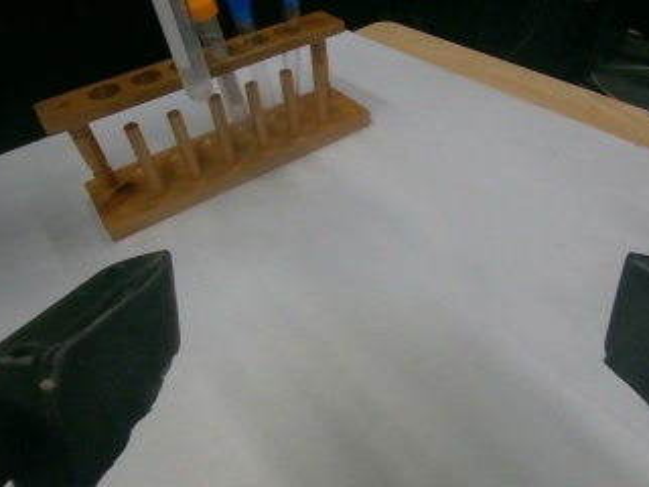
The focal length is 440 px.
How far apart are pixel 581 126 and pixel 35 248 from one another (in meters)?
0.46

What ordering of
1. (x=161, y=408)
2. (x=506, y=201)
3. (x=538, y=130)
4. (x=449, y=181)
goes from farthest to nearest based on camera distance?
1. (x=538, y=130)
2. (x=449, y=181)
3. (x=506, y=201)
4. (x=161, y=408)

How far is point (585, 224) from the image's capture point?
0.30 meters

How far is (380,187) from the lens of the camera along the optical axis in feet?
1.14

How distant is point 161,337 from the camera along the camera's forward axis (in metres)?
0.08

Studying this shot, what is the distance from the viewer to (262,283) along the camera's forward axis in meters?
0.29

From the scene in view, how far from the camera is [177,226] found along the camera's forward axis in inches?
13.34

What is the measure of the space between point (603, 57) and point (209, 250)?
1.82 metres

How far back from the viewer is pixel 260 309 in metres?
0.28

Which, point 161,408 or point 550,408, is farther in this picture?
point 161,408

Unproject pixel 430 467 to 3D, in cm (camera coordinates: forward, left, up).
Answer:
(20.5, -5.1, -10.6)

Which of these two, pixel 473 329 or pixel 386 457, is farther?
pixel 473 329

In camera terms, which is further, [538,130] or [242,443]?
[538,130]

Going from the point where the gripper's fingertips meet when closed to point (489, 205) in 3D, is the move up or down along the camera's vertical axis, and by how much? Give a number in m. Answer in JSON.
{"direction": "up", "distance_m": 0.034}

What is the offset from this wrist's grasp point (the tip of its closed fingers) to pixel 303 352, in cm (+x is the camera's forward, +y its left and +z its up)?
(14.3, 2.6, -5.6)

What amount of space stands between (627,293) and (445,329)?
0.18 m

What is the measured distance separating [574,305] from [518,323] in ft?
0.13

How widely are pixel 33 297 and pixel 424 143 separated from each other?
0.32 m

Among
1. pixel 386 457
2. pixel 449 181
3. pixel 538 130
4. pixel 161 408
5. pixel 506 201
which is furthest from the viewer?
pixel 538 130

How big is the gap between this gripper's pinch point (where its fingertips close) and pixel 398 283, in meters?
0.17

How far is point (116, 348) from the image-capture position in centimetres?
6.9

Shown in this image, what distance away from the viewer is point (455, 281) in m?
0.28

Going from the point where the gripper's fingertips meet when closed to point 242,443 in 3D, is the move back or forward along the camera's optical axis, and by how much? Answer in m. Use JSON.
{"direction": "forward", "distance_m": 0.111}

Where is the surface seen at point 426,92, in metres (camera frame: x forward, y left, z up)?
(0.441, -0.104, 0.153)

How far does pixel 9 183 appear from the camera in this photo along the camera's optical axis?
0.40 m

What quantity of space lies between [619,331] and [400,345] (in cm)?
17.6

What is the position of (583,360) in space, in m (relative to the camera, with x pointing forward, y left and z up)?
(0.233, -0.141, -0.064)
